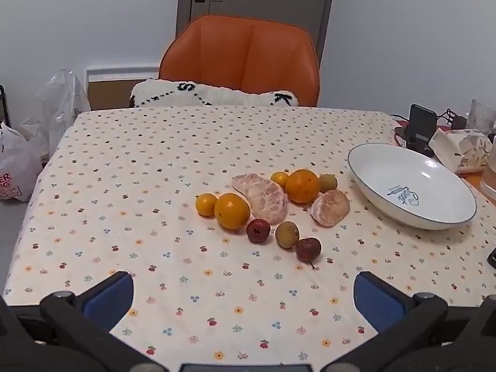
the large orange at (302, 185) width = 1.6 in
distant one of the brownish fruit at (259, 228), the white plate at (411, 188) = the white plate
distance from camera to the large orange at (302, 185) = 15.6 in
